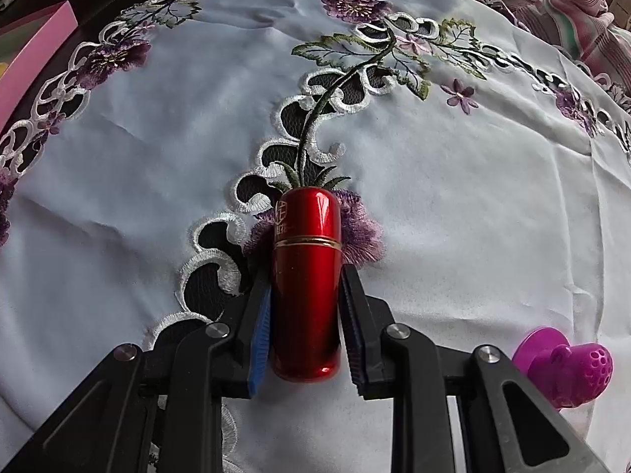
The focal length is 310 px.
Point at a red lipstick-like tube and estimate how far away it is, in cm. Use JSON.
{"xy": [306, 354], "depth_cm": 9.5}
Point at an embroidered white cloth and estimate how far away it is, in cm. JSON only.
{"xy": [524, 205], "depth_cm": 14.8}
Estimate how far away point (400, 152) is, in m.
0.156
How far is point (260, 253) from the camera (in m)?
0.124
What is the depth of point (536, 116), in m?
0.185
